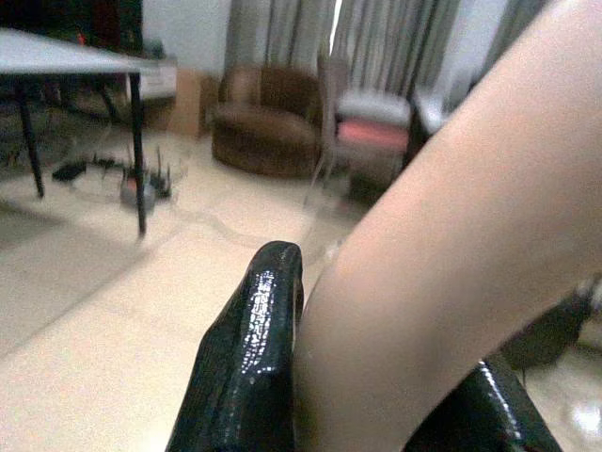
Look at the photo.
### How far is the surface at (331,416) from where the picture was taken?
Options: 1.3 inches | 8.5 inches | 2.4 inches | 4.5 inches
2.4 inches

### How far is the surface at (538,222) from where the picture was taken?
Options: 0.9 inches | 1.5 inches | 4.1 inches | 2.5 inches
2.5 inches

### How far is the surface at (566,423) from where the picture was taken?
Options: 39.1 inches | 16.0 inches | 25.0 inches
39.1 inches

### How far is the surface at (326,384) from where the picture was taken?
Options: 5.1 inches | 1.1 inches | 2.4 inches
2.4 inches

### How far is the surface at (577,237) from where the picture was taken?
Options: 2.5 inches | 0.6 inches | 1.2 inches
2.5 inches

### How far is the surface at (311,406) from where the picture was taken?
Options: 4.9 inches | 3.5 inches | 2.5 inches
2.5 inches

